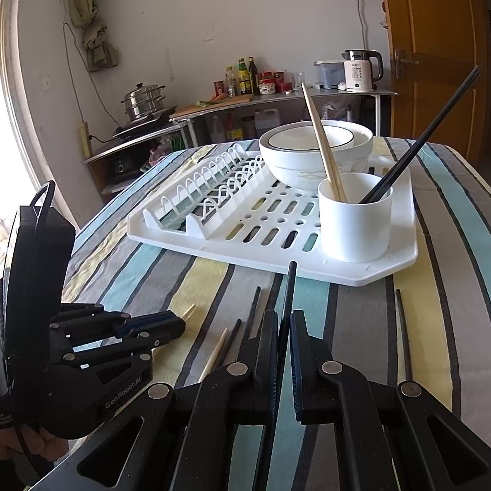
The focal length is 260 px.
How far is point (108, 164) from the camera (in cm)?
133.5
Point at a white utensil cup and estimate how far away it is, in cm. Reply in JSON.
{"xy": [355, 231], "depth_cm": 20.5}
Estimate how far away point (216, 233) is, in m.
0.295
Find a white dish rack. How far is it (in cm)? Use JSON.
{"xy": [228, 211], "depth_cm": 32.0}
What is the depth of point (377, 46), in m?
1.184
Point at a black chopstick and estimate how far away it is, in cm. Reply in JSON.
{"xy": [377, 192], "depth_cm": 21.2}
